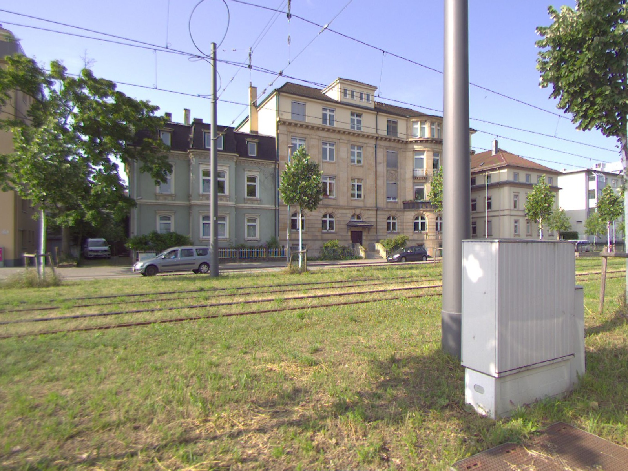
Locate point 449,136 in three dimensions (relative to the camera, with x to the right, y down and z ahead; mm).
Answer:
(1672, -1167, 4660)

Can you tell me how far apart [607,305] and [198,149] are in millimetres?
33141

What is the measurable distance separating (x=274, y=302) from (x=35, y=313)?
4.77 meters

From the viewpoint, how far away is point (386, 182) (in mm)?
45703

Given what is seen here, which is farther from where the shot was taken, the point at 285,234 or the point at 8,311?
the point at 285,234

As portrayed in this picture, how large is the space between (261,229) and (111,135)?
15.1 metres

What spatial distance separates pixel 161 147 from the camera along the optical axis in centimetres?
3078

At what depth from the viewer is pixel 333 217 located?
42.5 m

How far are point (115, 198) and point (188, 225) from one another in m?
7.75

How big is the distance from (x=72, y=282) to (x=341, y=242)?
101 feet

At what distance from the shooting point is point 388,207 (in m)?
45.3

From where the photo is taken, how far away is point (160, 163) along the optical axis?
2893 centimetres

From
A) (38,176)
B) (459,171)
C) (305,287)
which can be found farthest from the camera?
(38,176)

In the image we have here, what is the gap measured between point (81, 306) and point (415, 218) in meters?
40.9

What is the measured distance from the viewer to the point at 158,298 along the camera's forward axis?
9545mm

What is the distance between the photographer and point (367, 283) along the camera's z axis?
12552 millimetres

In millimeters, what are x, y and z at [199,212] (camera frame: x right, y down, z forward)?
(-9964, -1899, 34756)

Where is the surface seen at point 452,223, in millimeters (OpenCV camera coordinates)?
(1707, -142, 4642)

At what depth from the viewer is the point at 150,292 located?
35.9 ft

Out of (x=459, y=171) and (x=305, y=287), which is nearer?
(x=459, y=171)

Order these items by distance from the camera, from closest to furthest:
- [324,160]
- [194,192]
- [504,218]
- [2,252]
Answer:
[2,252] → [194,192] → [324,160] → [504,218]

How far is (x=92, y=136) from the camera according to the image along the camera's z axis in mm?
30171

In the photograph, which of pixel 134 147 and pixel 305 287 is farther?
pixel 134 147
